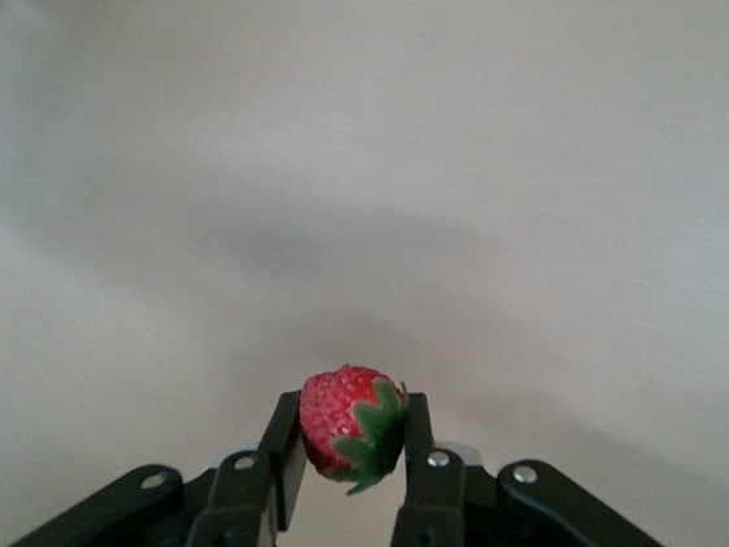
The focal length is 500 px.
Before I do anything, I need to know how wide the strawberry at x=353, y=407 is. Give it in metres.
0.028m

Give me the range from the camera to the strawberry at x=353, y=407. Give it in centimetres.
13.0cm

